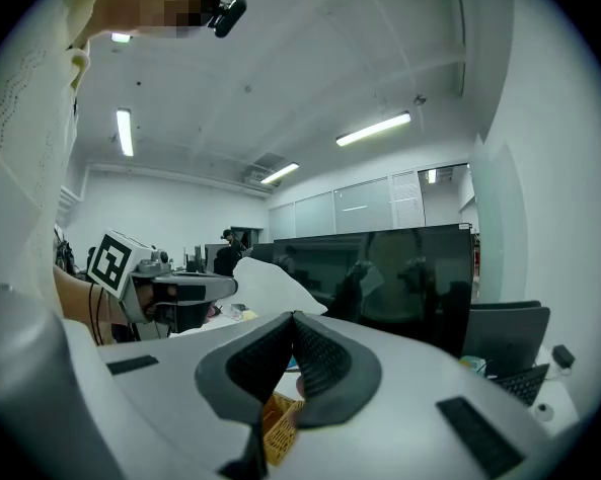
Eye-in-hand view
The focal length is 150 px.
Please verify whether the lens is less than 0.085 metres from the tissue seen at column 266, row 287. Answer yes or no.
no

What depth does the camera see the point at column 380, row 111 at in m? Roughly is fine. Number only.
2.0

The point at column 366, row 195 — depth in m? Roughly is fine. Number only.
2.7

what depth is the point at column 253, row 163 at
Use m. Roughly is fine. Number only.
3.6

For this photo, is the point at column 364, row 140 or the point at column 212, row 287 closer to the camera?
point at column 212, row 287

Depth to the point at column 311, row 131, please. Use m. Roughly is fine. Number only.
2.8

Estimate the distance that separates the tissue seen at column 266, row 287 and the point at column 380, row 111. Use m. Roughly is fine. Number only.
3.3

